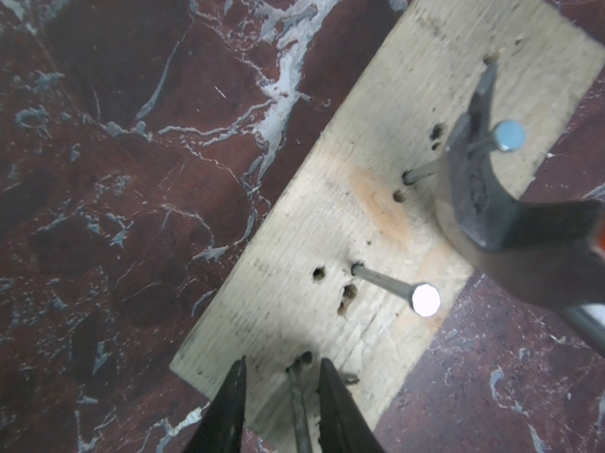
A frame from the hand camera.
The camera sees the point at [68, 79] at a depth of 128 mm.
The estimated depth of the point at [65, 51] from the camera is 128 mm.
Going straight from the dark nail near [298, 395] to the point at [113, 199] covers 129 mm.
